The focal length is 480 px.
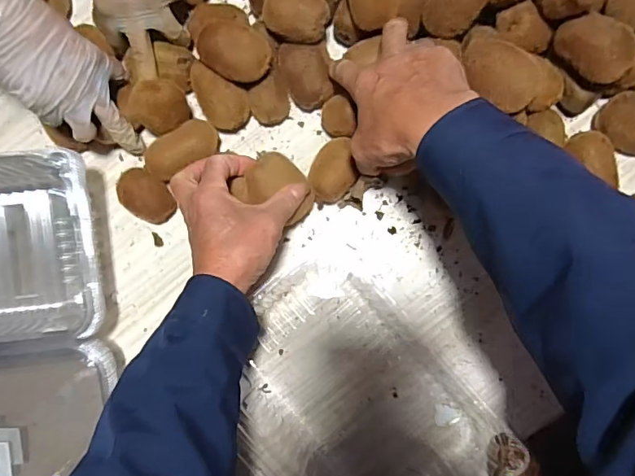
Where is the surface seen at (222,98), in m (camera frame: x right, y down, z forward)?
(-0.092, -0.135, 0.473)

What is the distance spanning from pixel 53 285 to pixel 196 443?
28.5 centimetres

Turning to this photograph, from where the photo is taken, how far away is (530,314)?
11.60 inches

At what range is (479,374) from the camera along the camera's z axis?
48.0 centimetres

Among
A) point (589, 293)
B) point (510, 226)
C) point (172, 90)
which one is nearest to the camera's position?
point (589, 293)

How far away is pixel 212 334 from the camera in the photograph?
13.61 inches

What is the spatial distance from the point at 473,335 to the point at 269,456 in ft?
0.783

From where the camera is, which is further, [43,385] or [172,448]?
[43,385]

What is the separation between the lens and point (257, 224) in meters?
0.393

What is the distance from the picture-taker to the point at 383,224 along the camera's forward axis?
1.636ft

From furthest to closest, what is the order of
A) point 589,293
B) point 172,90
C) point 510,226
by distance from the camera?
point 172,90, point 510,226, point 589,293

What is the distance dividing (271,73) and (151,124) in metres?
0.128

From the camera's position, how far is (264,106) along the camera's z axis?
0.490 m

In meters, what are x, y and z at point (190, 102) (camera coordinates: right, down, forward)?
(-0.134, -0.142, 0.512)

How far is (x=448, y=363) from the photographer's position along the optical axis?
1.575 ft

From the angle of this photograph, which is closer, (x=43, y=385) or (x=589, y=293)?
(x=589, y=293)

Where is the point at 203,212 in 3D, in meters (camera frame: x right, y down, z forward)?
(-0.093, -0.020, 0.394)

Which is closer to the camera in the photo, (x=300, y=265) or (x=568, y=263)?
(x=568, y=263)

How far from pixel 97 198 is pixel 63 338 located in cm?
15.7

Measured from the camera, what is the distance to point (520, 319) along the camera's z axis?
0.302 metres

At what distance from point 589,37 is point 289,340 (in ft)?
1.266

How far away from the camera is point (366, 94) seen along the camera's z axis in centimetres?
39.1

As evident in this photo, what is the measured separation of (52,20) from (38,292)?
26.5 cm
